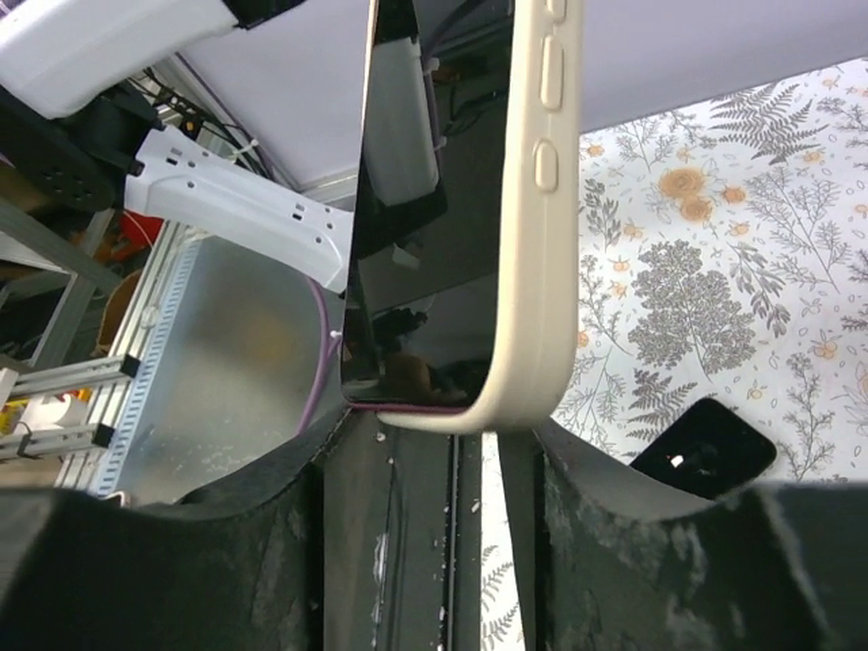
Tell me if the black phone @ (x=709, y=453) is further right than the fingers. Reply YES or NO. YES
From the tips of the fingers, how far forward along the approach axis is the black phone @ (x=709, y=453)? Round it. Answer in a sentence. The forward distance from the fingertips along the tool axis to the black phone @ (x=709, y=453) is 12 centimetres.
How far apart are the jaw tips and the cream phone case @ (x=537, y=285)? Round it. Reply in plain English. Straight-line range from the fingertips to the cream phone case: 9 centimetres.
